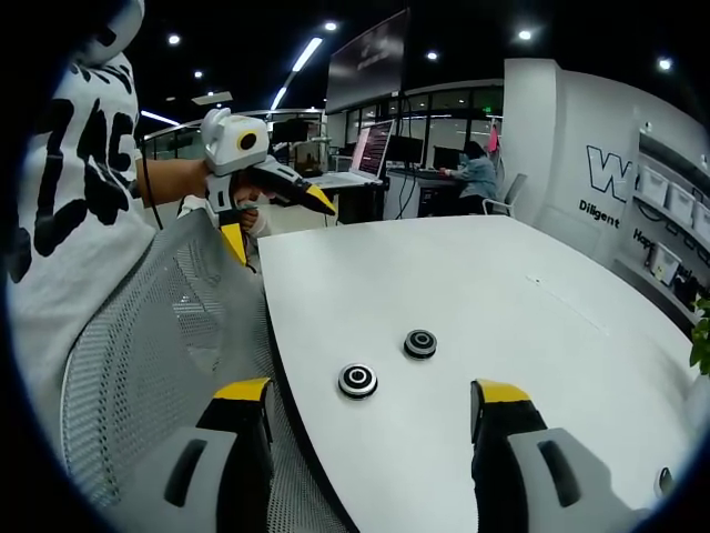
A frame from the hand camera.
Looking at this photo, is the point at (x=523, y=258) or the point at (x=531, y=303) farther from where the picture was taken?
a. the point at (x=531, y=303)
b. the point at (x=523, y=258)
b

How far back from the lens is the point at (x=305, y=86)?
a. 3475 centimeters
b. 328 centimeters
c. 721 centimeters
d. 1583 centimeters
b

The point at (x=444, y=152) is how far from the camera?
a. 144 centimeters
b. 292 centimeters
b

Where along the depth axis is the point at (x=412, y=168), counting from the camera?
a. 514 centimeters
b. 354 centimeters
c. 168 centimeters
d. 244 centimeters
d

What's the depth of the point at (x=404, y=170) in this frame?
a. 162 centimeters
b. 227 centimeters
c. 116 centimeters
b

